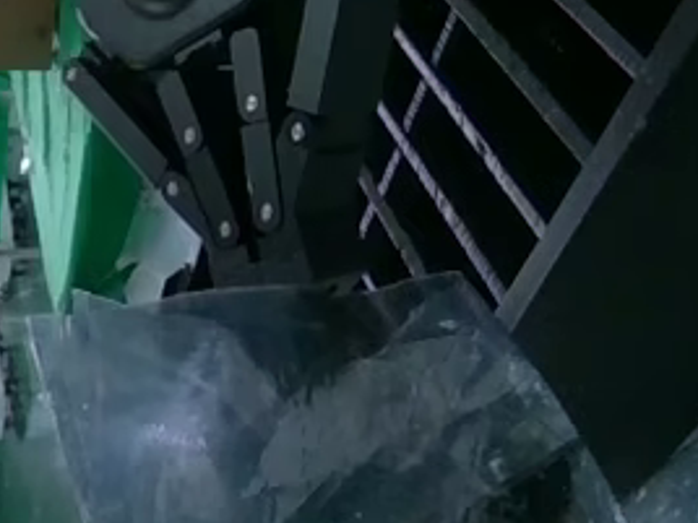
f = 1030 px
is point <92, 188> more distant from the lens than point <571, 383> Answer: yes
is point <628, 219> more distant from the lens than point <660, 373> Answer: no
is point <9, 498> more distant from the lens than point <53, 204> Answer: yes
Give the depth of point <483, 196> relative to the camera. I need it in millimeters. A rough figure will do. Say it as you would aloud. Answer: five hundred sixteen millimetres
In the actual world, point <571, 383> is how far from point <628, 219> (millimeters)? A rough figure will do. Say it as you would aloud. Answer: eighty-five millimetres
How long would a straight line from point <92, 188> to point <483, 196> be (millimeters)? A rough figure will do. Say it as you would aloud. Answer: one thousand four hundred eleven millimetres
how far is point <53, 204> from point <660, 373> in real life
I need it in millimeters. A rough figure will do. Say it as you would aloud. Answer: one thousand seven hundred fifty millimetres
